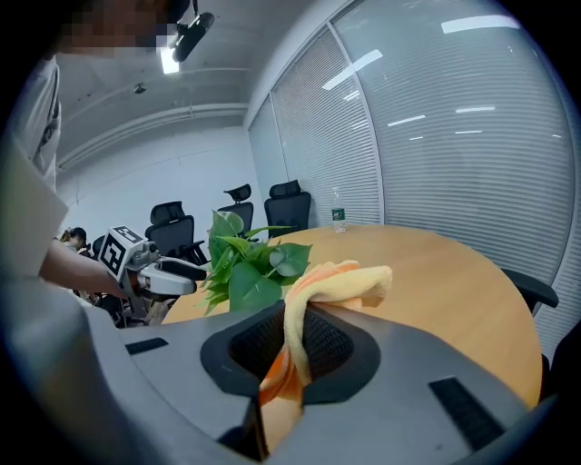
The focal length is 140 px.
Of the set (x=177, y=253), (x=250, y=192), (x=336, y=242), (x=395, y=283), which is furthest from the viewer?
(x=250, y=192)

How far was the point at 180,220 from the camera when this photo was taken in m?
1.104

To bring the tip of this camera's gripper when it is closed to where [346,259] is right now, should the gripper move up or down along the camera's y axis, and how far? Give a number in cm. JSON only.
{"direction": "down", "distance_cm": 3.7}

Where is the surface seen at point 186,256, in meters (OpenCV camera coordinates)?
(-1.071, 0.251, 1.166)

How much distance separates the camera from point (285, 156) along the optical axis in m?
1.547

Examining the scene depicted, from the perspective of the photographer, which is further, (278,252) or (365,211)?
(365,211)

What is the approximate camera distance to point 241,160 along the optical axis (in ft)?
7.928

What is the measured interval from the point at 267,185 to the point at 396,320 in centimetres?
234.9

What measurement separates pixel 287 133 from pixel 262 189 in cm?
123.9

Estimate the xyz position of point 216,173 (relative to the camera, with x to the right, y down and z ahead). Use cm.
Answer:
(-144.0, -110.1, 227.0)

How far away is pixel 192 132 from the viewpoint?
6.345ft

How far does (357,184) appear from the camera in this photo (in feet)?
2.996

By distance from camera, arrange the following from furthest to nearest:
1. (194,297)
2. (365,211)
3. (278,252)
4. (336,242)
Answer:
(365,211) > (336,242) > (194,297) > (278,252)

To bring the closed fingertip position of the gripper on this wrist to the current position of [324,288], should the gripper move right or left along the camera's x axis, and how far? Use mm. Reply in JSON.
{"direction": "right", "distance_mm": 30}

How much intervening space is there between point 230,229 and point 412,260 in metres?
0.473

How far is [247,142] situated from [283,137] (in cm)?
142.3

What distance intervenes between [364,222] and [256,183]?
7.381ft

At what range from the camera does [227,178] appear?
2.366 metres

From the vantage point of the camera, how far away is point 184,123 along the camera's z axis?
183.1 cm

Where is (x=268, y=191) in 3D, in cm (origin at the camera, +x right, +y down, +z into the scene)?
(-42.7, -69.2, 227.3)

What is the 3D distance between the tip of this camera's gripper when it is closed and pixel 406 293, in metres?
0.281

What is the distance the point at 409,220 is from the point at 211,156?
301.5 centimetres

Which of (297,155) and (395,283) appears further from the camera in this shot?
(297,155)

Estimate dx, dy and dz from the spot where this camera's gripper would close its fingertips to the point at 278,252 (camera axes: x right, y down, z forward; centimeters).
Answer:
(-1.5, -2.3, 9.6)

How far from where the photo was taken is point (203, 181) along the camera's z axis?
2199 mm

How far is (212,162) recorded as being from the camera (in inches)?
87.13

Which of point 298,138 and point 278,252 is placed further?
point 298,138
